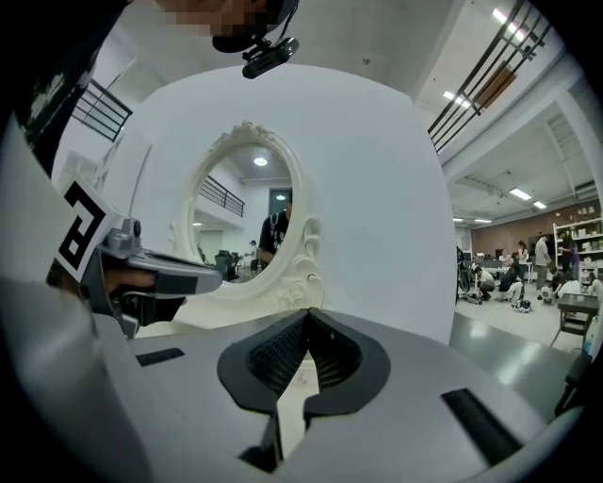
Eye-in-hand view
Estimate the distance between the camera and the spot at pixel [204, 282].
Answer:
13.4 cm
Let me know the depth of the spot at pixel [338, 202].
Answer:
44.3 cm
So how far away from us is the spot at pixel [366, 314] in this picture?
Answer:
40.6 cm
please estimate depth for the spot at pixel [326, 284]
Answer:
41.7 cm
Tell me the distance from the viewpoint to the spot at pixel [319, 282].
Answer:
40.4 cm
